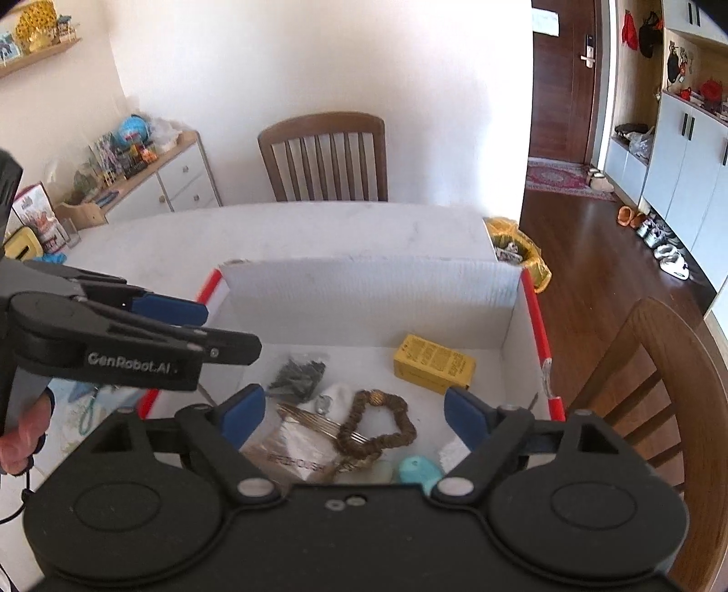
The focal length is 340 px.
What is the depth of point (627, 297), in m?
1.323
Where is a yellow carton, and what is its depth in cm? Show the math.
Location: (433, 366)
Edges: (396, 352), (471, 380)
Size in pixels = √((471 − 396)² + (380 − 352)²) = 80 px
True size ≈ 7.2 cm
Depth = focal length × true size ÷ size in pixels = 340 × 7.2 ÷ 80 = 30.6 cm
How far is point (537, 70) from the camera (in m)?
1.883
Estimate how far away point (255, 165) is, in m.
1.274
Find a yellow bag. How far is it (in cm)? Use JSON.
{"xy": [504, 231], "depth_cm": 123.0}
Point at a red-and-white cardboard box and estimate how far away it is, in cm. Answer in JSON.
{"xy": [350, 313], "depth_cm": 32.4}
